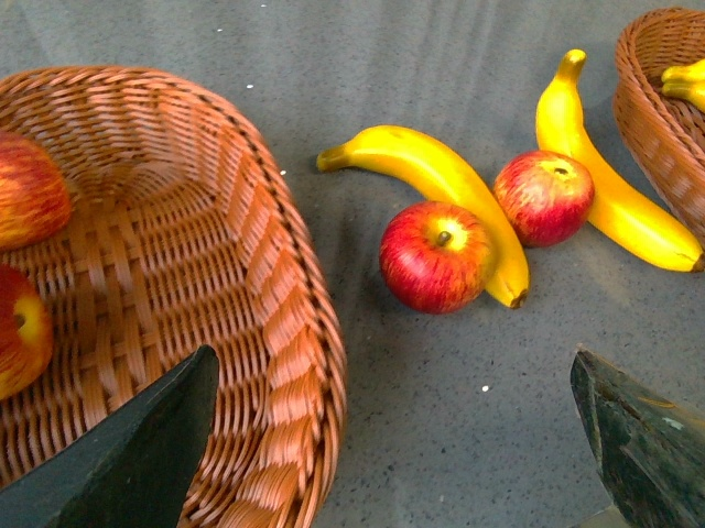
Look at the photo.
Mirror the photo across its vertical centre line. From the banana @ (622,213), which way is the apple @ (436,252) now, left or right?

right

If the apple were turned to face the banana, would it be facing to the left or right in the photo?

right

